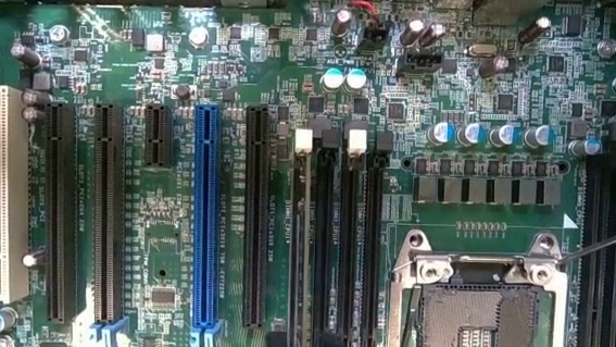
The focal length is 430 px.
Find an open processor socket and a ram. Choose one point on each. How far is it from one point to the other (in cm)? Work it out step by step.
Open processor socket: at (474, 331), depth ≈ 18.2 cm
Ram: at (306, 275), depth ≈ 18.1 cm
Difference across the image ≈ 7.6 cm
Depth difference = 18.2 − 18.1 = 0.1 cm
Straight-line distance = √(difference across the image² + depth difference²) = √(7.6² + 0.1²) = 7.6 cm
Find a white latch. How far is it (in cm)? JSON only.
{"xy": [302, 144], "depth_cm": 16.3}
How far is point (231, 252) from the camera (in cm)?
18.3
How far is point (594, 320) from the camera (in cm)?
18.1
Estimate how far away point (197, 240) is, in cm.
17.5
